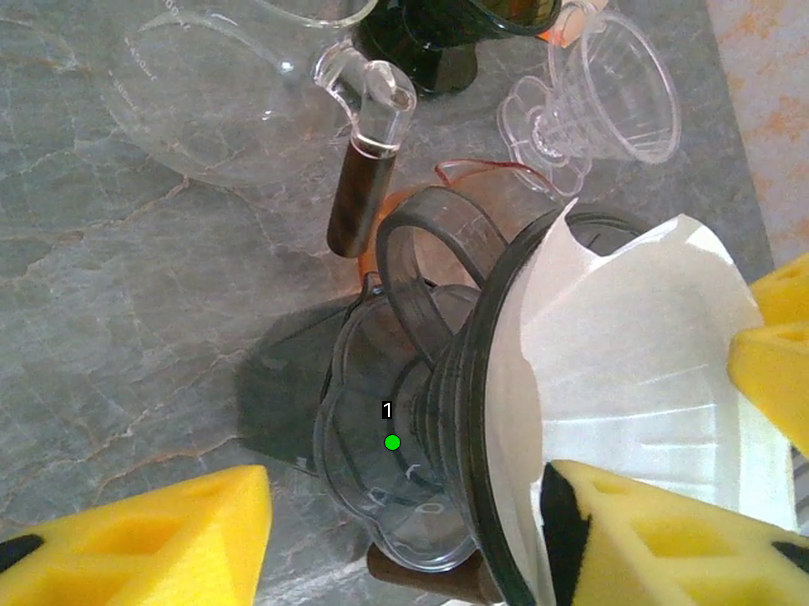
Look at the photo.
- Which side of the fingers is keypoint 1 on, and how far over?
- 0.004 m left.
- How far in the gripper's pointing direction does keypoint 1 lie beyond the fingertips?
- 0.055 m.
